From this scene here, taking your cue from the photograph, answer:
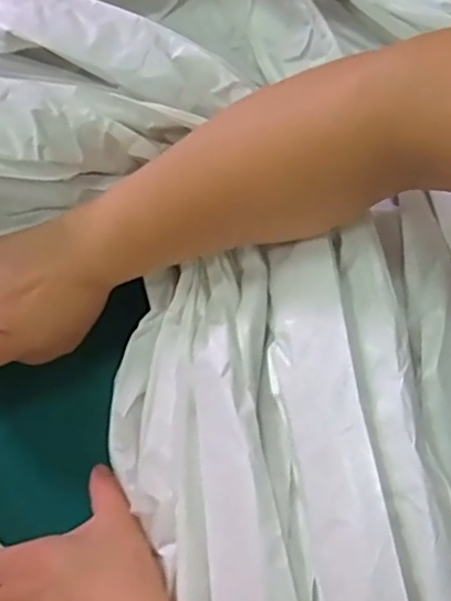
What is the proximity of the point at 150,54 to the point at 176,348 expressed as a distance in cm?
17.3

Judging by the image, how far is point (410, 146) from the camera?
264mm

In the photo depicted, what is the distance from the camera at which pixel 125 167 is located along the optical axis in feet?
1.280

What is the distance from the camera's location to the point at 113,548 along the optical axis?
0.378 metres

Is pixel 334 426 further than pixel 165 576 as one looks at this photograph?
No

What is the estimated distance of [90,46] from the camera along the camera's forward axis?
0.372 m

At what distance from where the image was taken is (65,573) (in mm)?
364

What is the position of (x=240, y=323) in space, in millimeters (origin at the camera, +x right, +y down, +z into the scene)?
(10, 12, 367)

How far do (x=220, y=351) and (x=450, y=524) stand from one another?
14.6 cm

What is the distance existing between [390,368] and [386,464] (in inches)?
1.81

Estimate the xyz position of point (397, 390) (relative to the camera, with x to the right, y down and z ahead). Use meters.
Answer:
(0.086, 0.044, 0.308)

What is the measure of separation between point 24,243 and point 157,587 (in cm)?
20.7

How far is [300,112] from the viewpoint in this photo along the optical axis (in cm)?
28.4

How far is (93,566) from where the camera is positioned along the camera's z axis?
1.206 feet

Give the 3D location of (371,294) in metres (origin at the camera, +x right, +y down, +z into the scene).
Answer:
(0.078, -0.003, 0.327)

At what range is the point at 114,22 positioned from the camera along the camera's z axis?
377 mm

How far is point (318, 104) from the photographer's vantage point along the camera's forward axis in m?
0.279

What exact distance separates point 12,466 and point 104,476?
0.247ft

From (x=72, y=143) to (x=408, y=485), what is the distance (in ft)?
0.843

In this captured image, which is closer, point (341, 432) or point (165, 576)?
point (341, 432)

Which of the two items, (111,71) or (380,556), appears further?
(111,71)
